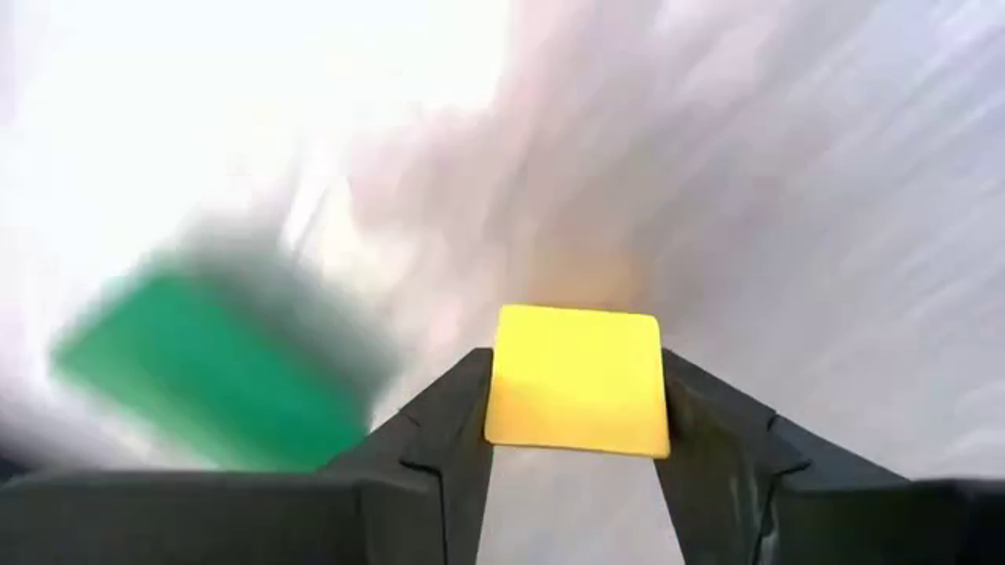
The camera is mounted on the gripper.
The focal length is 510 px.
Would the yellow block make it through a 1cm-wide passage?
Nope.
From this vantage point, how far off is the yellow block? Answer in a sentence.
The yellow block sits about 8.7cm away.
